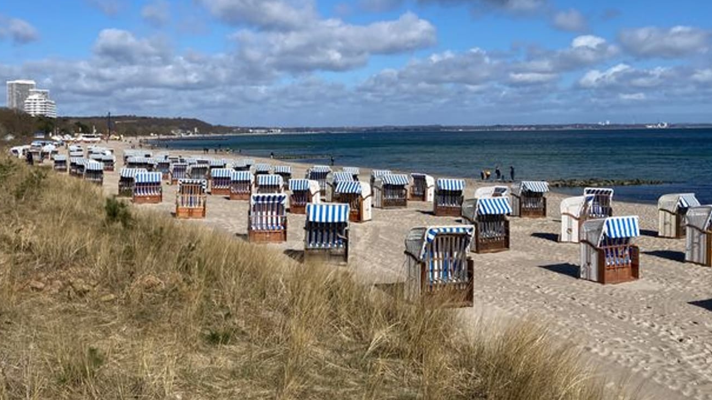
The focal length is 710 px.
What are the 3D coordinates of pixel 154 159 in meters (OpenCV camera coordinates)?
(-11.21, -2.27, 39.50)

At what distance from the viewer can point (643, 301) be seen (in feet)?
33.0

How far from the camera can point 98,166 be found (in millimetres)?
30087

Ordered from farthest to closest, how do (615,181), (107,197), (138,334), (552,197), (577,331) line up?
(615,181) → (552,197) → (107,197) → (577,331) → (138,334)

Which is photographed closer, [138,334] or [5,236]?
[138,334]

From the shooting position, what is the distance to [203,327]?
18.7 ft

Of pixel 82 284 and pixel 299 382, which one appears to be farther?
pixel 82 284

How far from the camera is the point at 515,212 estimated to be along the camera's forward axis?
821 inches

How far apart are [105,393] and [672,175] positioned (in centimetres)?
5028

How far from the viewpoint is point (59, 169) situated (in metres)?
36.9

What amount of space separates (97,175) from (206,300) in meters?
25.3

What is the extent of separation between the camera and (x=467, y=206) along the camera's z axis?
1495 cm

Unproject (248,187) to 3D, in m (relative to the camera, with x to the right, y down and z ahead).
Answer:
(-3.86, -0.43, 25.42)

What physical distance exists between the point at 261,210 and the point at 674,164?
182 feet

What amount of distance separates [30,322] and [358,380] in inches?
104

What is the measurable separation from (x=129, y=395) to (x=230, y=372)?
2.59ft

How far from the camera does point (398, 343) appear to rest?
546 centimetres

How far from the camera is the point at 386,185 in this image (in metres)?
23.2

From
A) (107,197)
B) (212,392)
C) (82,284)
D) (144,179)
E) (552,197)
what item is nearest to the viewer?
(212,392)

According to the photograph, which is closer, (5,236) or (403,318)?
(403,318)

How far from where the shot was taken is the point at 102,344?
504 centimetres

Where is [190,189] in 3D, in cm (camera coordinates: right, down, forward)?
(-462, -29, 1987)

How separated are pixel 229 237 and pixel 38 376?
617 cm
